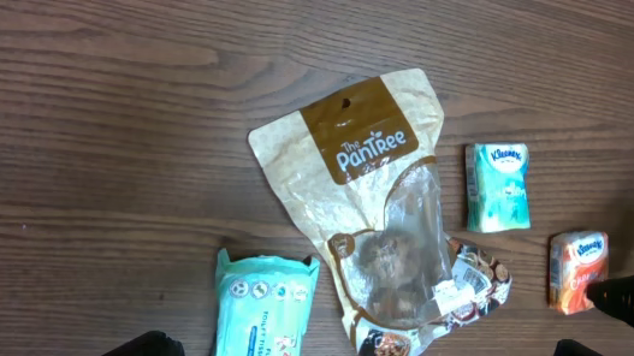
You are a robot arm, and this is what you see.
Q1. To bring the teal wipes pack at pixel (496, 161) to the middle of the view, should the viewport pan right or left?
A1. right

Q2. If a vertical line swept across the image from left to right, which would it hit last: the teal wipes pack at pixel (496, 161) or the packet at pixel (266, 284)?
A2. the teal wipes pack

